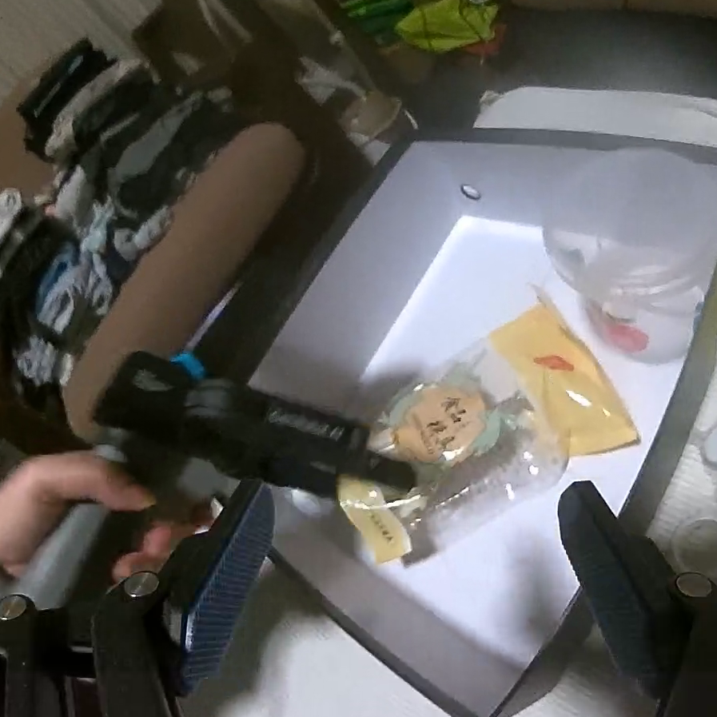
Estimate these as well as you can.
Check whether the width of the yellow pouch at (565,382) is under 1 in. Yes or no?
Answer: no
Distance of the yellow pouch at (565,382) from the lens? Tell me briefly.
Answer: Roughly 12.4 in.
